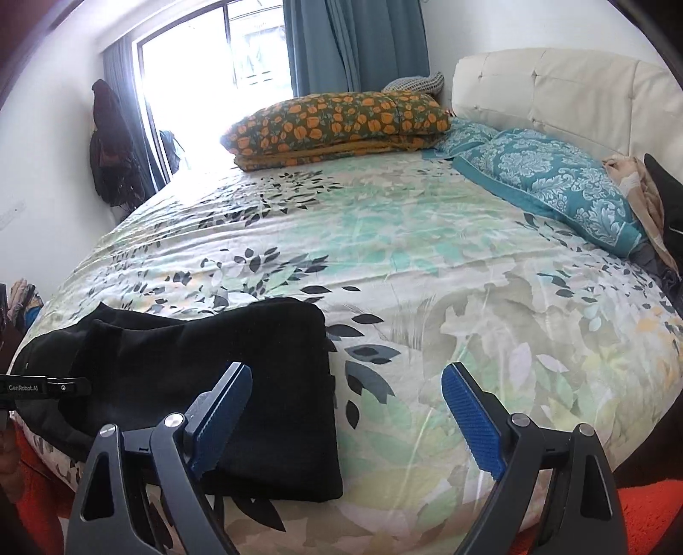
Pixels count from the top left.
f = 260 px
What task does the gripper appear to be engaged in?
It appears to be folding or handling clothing on a bed.

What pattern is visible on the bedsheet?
The bedsheet bears a print of leaves and foliage.

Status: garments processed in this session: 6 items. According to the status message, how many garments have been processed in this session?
The status message reports that 6 garments have been processed.

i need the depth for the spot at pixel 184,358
It's about 20.3 cm away.

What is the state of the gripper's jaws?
Open and empty

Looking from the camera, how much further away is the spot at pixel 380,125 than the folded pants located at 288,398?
69.5 cm, approximately.

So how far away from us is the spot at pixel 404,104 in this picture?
Estimated at 83.4 cm.

